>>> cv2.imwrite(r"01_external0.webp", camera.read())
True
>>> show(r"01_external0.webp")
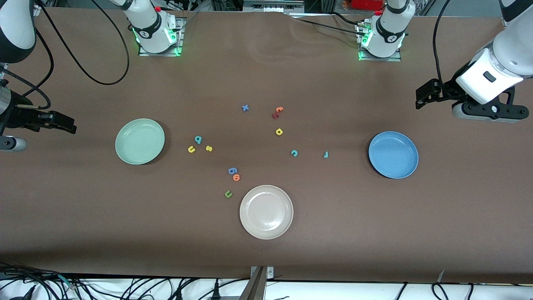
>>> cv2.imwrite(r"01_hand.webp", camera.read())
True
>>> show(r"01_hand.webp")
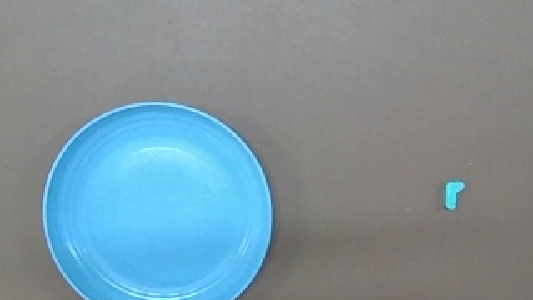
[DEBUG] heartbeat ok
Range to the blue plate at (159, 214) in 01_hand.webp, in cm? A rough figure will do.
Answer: 58
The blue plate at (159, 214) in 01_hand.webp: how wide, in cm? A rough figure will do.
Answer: 20
